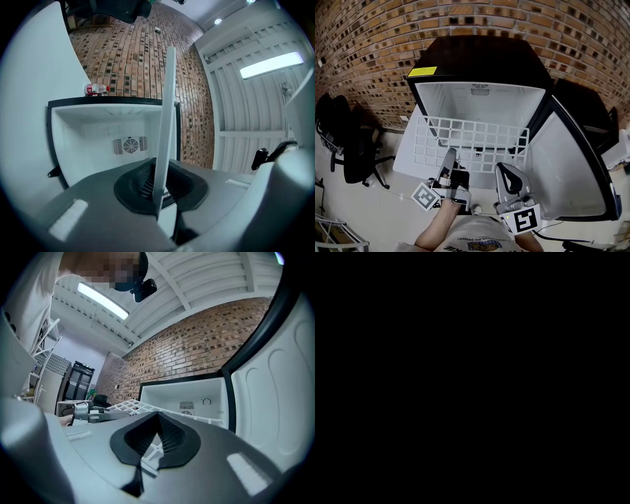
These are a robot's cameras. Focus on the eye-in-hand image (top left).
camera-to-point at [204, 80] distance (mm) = 1115
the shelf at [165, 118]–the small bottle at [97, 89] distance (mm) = 543
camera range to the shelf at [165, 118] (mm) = 68
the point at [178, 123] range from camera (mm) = 277
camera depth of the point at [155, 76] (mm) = 684
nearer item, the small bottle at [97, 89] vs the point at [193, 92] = small bottle at [97, 89]
